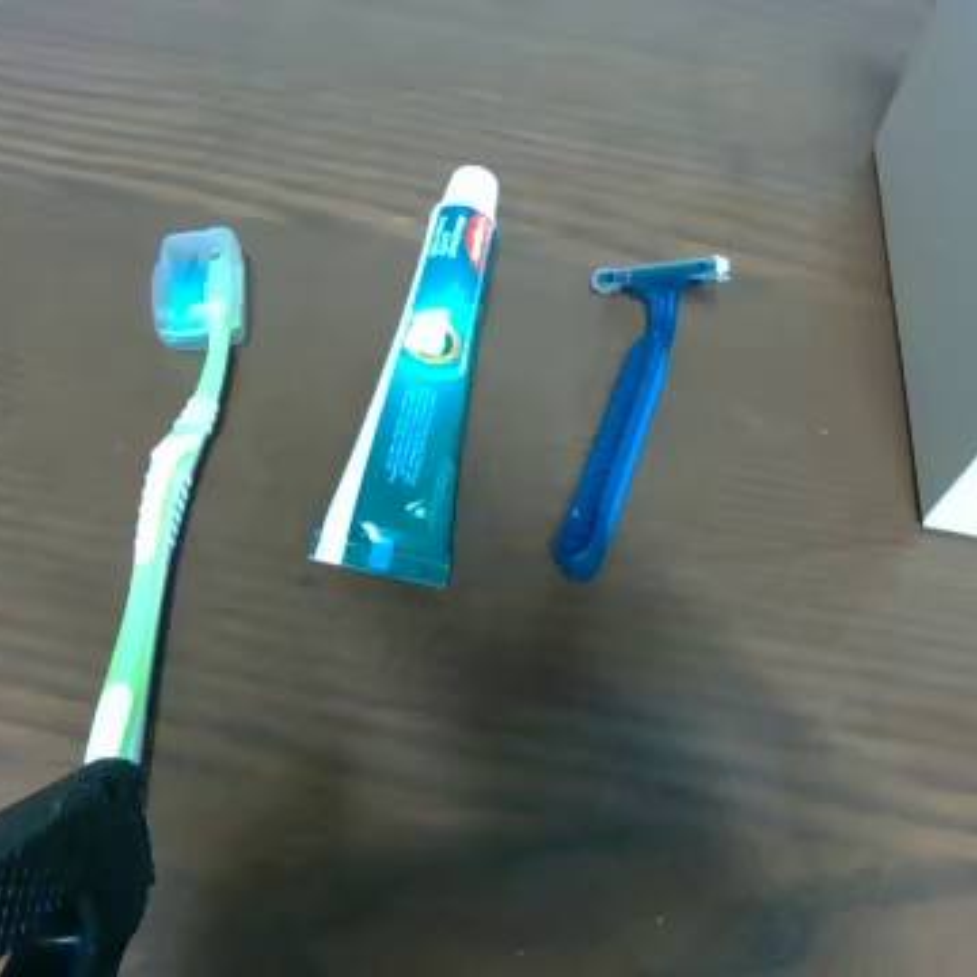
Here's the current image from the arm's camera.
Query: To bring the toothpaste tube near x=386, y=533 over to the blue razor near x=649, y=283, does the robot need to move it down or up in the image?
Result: Up.
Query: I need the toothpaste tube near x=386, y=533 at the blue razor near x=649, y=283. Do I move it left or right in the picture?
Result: Right.
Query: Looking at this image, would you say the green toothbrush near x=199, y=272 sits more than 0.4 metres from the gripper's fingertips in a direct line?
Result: No.
